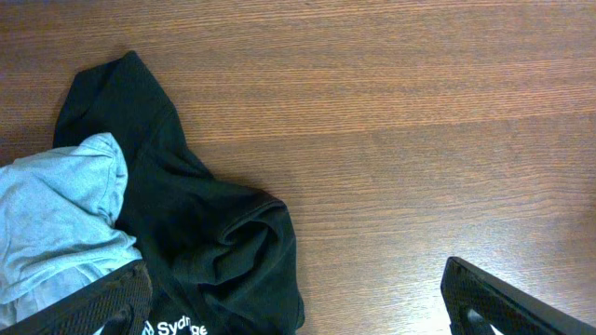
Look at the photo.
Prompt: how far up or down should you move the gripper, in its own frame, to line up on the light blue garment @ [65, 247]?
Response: Down by 9 cm.

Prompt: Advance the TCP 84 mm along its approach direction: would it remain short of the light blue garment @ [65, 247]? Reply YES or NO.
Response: YES.

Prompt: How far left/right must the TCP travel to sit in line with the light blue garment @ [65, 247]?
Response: Left by 18 cm.

